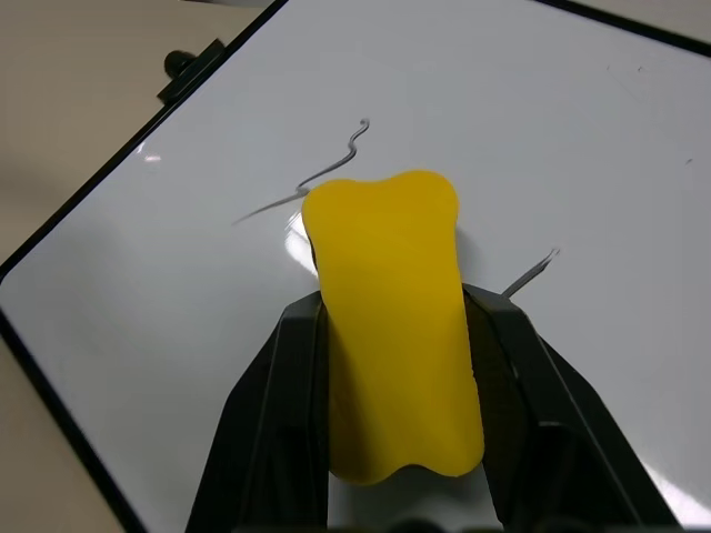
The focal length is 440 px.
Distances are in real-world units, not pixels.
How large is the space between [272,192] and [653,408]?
0.385ft

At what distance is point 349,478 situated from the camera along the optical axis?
0.08 m

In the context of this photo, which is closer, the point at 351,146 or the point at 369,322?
the point at 369,322

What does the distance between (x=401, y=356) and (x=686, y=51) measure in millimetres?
129

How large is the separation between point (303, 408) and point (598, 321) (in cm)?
8.2

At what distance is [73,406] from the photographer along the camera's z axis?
0.13 metres

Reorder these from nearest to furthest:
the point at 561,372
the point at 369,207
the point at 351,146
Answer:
the point at 561,372 → the point at 369,207 → the point at 351,146

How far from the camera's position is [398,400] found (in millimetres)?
85

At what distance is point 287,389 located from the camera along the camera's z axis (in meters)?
0.07

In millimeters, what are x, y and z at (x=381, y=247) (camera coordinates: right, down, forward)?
(7, -4, 96)

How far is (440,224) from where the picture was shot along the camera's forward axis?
0.10 metres

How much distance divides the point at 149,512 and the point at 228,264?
0.226 ft

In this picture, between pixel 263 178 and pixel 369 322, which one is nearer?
pixel 369 322

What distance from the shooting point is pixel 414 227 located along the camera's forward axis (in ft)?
0.32

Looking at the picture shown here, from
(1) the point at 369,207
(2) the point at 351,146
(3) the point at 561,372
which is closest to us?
(3) the point at 561,372

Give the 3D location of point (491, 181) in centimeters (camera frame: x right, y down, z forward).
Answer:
(4.1, -2.5, 12.7)

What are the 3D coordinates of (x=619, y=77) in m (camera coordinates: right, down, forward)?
(0.081, -0.057, 0.130)

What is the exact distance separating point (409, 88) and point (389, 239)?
0.07 m

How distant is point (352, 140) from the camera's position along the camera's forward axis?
0.14m

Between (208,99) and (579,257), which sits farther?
(208,99)

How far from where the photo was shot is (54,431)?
4.91 inches

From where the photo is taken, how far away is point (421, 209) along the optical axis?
3.95 inches

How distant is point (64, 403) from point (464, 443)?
11.5 centimetres
